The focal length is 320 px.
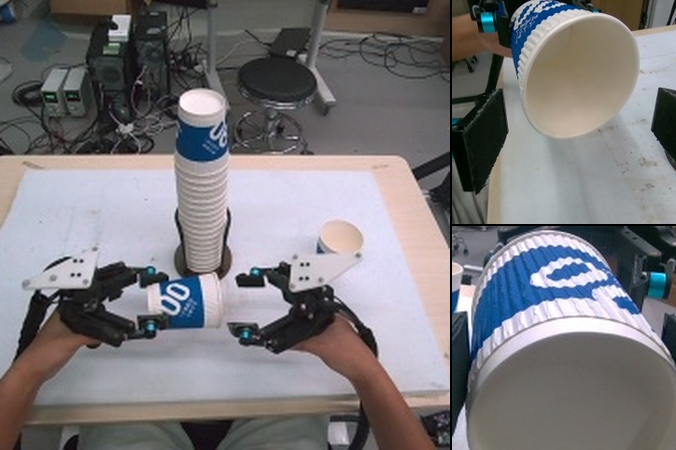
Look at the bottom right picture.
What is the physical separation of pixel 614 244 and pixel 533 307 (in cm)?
16.2

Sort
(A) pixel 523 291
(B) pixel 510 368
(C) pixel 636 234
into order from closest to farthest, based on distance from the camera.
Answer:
(B) pixel 510 368 → (A) pixel 523 291 → (C) pixel 636 234

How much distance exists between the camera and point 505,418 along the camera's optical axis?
7.6 cm

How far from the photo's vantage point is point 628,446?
3.30 inches

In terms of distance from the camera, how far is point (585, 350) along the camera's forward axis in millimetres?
73

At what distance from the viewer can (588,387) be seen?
7.6 centimetres

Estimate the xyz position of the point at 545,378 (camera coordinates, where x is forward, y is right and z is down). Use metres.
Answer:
(0.074, -0.004, 0.009)

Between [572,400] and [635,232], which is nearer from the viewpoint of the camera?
[572,400]

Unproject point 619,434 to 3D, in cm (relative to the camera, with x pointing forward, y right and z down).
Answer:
(8.2, 1.4, 2.4)

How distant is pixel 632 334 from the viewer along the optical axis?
0.242 ft

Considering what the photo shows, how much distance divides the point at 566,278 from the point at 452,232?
438.5 cm

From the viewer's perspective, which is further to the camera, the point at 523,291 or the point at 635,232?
the point at 635,232

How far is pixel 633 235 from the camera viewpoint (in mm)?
220

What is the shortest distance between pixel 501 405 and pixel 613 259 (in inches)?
6.98

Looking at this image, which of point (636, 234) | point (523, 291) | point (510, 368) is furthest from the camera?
point (636, 234)

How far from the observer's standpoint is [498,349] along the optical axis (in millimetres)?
75

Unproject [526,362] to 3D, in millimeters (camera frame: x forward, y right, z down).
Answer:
(72, -9, 5)

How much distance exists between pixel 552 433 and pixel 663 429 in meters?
0.027

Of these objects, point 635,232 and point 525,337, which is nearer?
point 525,337

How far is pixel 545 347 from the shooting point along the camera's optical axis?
7.1 cm

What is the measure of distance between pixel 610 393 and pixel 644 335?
1.6 centimetres

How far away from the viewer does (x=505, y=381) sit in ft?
0.238
